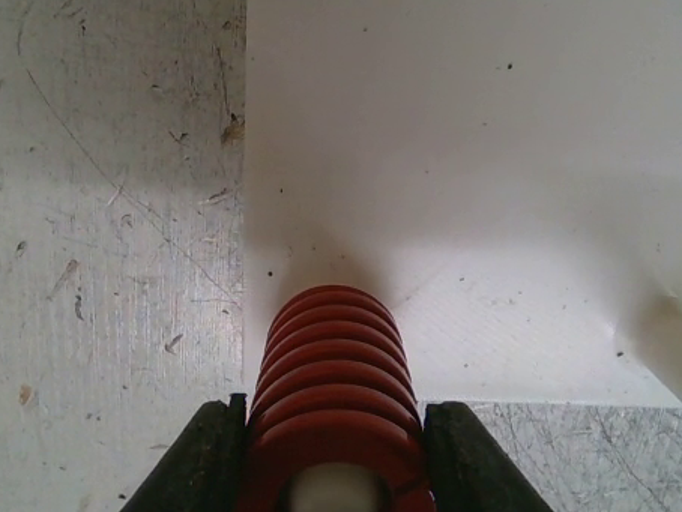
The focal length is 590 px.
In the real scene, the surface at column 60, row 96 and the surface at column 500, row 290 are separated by 4.3 in, point to point.
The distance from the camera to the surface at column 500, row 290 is 5.4 in.
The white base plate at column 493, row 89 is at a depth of 4.8 in.
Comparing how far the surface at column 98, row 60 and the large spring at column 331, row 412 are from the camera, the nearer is the large spring at column 331, row 412.
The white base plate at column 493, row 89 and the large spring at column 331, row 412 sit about 3.0 in from each other.
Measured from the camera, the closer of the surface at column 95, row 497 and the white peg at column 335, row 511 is the white peg at column 335, row 511.
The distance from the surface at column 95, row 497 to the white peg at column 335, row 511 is 4.6 in.
